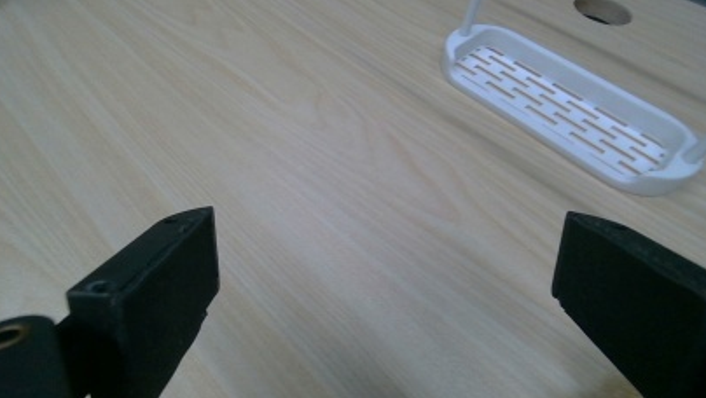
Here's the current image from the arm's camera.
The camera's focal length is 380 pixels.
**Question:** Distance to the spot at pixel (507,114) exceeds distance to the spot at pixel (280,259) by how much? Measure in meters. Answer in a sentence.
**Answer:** The spot at pixel (507,114) is farther by 0.063 metres.

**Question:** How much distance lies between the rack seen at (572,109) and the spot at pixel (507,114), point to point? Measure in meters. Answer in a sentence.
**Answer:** It's about 0.049 metres.

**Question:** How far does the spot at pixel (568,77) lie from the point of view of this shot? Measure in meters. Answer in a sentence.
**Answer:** I'd say 0.259 metres.

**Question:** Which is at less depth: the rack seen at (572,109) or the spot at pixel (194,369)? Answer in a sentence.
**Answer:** The spot at pixel (194,369) is closer.

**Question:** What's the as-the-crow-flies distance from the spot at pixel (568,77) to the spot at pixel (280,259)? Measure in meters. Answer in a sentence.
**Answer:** That's roughly 0.228 metres.

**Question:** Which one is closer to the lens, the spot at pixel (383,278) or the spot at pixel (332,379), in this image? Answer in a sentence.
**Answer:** I'd say the spot at pixel (332,379).

